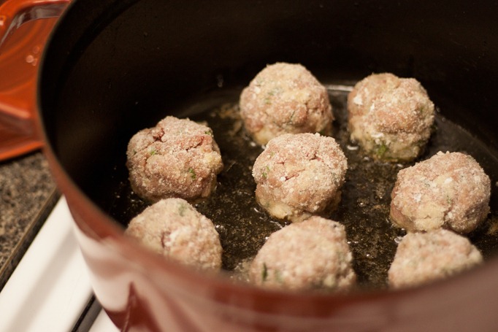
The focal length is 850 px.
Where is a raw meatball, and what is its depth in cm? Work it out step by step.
Pixel: (305, 257)
Edge pixels: (250, 265), (350, 251)
Size in the image = √((350 - 250)² + (265 - 251)²) = 101 px
True size ≈ 4.3 cm
Distance = focal length × true size / size in the image = 850 × 4.3 / 101 = 36.2 cm
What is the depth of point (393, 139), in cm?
45.5
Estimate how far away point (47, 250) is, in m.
0.437
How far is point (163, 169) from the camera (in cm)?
42.8
